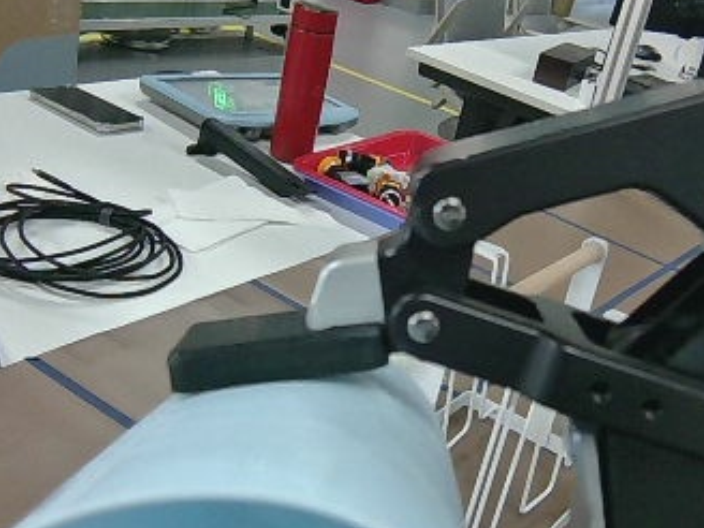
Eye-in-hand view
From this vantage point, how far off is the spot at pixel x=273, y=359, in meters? 0.166 m
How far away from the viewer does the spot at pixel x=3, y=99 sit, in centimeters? 143.2 cm
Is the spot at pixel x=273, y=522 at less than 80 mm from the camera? no
